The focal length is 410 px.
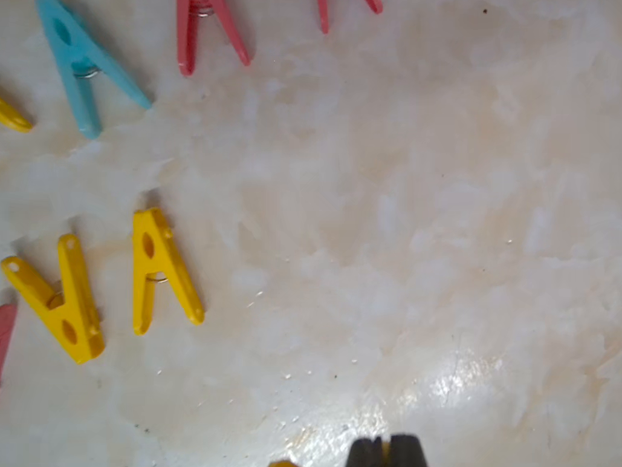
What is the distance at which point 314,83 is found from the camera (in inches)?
8.01

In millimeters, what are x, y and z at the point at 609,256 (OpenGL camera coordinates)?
(167, -12, -203)

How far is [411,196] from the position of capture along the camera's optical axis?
0.676ft

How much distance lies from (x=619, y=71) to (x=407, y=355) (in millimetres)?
182

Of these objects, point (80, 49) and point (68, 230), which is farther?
point (68, 230)

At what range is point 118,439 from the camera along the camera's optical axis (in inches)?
8.94

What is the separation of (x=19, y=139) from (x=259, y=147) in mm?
109

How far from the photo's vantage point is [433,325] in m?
0.21

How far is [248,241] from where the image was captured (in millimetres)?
213

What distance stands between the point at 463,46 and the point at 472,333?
0.463ft

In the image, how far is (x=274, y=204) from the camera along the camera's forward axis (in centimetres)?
21.0

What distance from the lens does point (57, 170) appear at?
215mm

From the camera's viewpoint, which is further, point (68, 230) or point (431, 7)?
point (68, 230)

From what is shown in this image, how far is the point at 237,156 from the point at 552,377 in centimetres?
20.5

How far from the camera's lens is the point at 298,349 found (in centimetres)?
21.7

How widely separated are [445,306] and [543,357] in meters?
0.07

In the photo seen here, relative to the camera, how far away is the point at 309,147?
20.7 cm

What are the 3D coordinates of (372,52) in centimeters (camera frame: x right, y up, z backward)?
(3.2, 8.3, -20.0)

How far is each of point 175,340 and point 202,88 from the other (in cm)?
11.7

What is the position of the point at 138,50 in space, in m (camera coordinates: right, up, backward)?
(-0.078, 0.079, -0.207)
